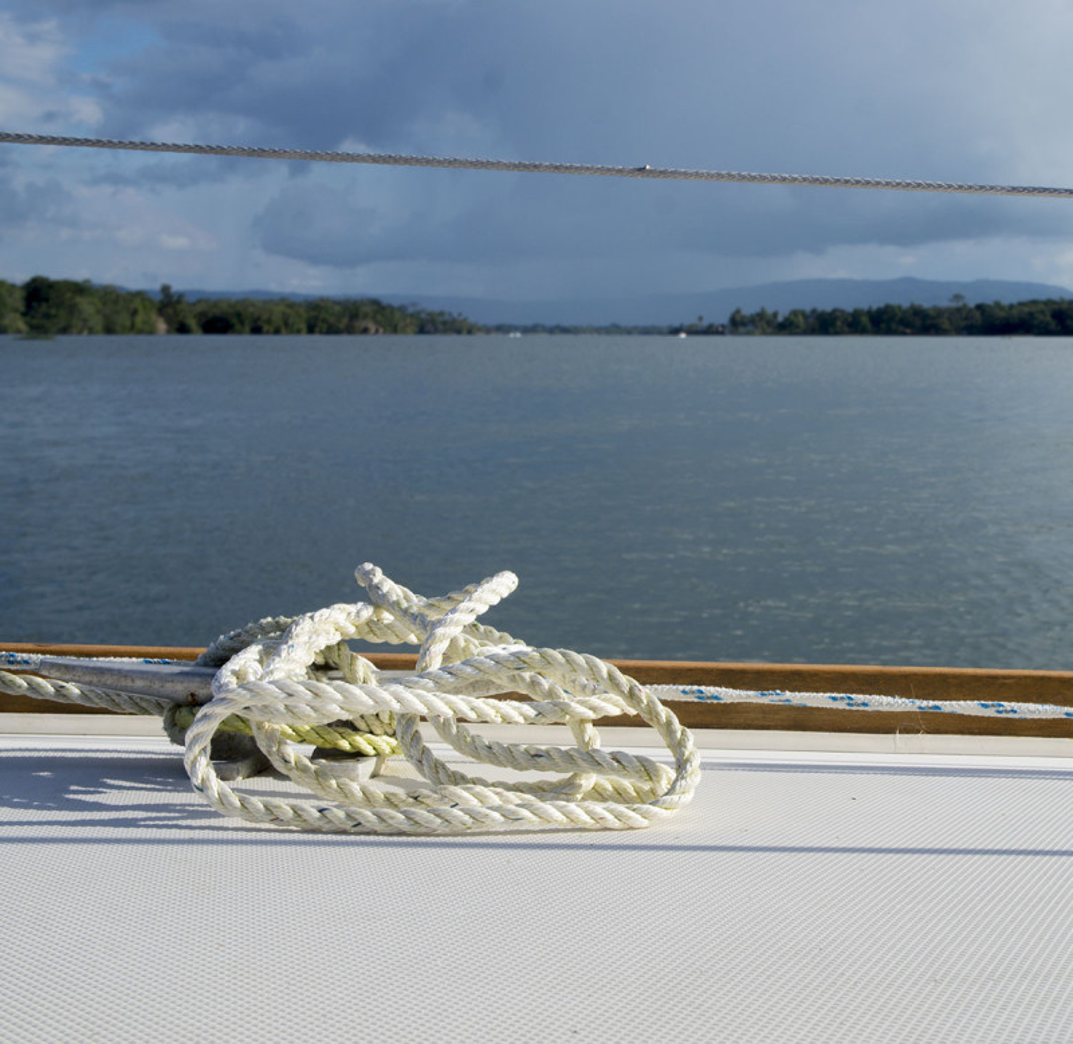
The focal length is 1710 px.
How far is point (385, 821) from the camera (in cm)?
93.6
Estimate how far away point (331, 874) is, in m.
0.882
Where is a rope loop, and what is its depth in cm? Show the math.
Location: (436, 693)
Edges: (171, 713), (694, 753)
Span in the image = √((694 − 171)² + (753 − 713)²) = 525 px
True span ≈ 30.0 cm
Depth = focal length × true span / span in the image = 1710 × 30.0 / 525 = 97.7 cm
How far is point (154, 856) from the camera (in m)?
0.899
